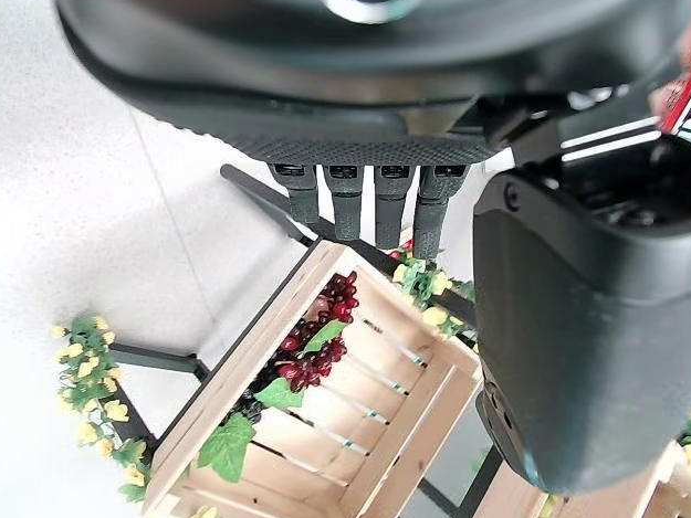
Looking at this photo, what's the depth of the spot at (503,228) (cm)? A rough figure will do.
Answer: 7 cm or so.
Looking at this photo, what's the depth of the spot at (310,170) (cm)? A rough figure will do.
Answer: 13 cm or so.
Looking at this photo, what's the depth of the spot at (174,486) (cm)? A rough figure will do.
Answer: 46 cm or so.
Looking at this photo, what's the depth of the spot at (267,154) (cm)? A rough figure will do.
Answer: 9 cm or so.
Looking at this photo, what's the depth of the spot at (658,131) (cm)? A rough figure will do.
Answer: 5 cm or so.
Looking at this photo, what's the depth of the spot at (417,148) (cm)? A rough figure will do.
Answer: 8 cm or so.
